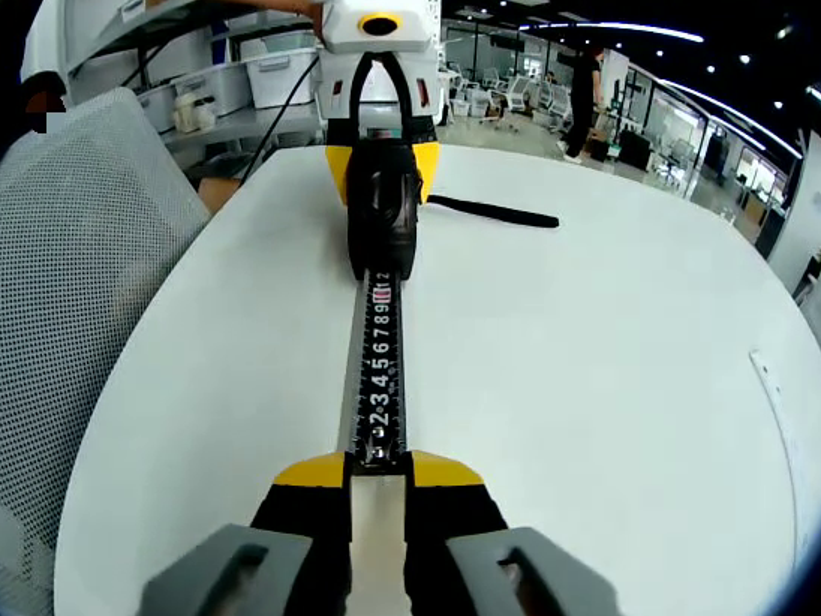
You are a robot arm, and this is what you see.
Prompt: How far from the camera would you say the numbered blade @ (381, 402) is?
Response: 141 mm

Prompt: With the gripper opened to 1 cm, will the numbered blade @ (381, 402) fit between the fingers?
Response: no

